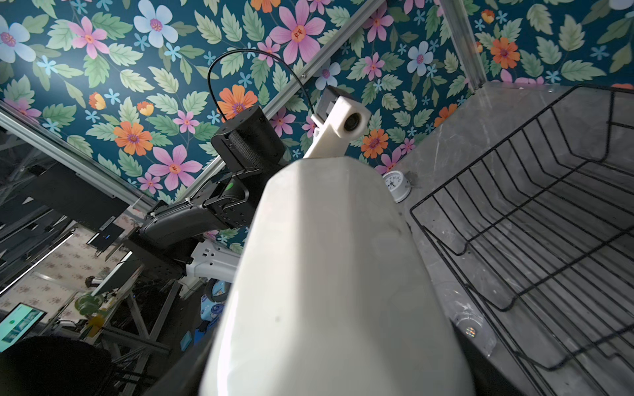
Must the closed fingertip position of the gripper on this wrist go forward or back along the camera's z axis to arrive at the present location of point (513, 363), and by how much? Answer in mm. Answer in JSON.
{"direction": "forward", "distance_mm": 207}

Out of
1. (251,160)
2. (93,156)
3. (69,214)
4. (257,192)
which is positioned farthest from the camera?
(69,214)

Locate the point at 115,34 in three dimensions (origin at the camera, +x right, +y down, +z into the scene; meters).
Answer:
(-0.515, -0.347, 0.527)

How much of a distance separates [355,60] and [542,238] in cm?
59.7

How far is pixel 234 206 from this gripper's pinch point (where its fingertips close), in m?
0.25

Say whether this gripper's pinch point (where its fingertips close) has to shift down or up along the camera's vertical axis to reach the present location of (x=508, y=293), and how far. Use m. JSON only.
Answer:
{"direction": "down", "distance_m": 0.104}

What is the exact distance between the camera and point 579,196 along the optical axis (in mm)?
366

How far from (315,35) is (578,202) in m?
0.66

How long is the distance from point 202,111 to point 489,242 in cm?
75.6

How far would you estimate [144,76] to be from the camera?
0.57m

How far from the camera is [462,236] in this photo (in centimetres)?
45.6

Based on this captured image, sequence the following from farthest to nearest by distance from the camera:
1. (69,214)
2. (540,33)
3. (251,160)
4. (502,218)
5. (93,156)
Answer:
(69,214), (93,156), (540,33), (502,218), (251,160)

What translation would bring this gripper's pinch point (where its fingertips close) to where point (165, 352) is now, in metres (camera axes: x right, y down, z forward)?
(-2.064, 1.826, 2.654)

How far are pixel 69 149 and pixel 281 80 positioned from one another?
0.59m

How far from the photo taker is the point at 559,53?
19.60 inches

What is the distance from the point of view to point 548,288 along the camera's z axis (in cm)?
32.6

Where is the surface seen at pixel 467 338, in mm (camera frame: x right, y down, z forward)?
(52, 54, 86)

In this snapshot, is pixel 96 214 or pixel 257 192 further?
pixel 96 214

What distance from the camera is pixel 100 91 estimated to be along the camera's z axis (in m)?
0.56

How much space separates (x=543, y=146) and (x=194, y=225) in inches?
26.76

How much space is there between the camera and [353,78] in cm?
68.2

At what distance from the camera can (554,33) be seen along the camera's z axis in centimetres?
48.2

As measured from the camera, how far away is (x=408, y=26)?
2.141ft

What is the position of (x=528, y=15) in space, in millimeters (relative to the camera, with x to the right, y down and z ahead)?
(443, -374, 500)

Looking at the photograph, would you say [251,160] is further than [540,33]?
No

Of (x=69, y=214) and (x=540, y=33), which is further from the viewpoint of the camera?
(x=69, y=214)

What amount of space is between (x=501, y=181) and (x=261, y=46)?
2.178 ft
